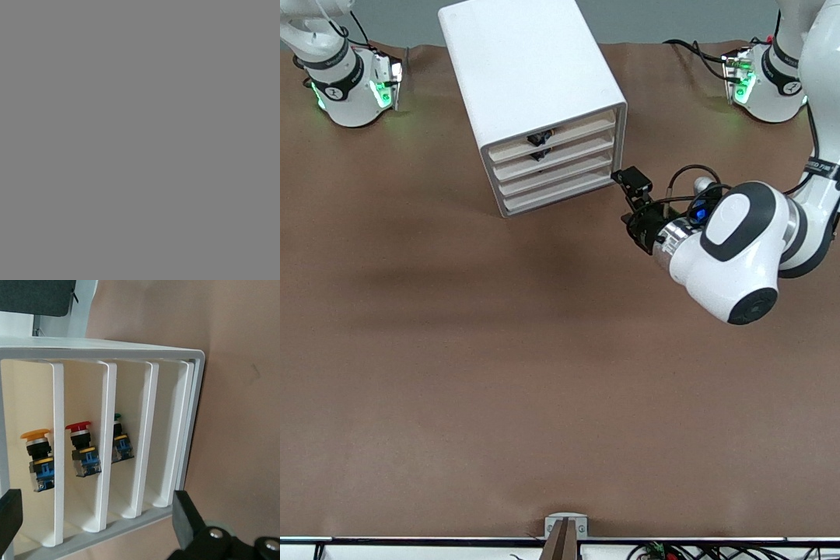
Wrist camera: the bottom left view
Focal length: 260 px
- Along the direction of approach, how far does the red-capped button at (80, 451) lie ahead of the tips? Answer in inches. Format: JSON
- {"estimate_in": 7.7}
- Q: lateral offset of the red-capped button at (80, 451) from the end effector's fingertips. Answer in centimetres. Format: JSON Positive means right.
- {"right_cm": -3.7}
